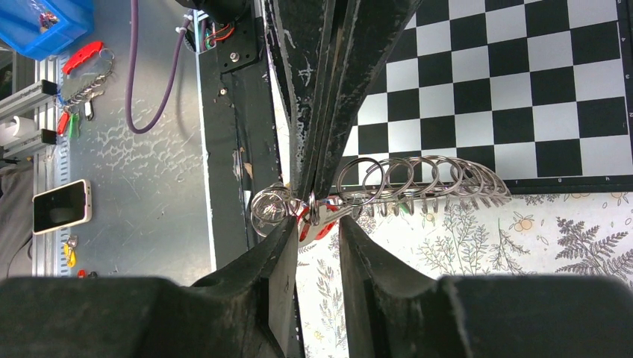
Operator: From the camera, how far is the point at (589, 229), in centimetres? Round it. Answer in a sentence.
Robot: That's 30 centimetres.
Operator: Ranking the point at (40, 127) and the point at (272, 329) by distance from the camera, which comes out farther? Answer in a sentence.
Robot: That's the point at (40, 127).
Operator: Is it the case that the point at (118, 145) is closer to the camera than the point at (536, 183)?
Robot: No
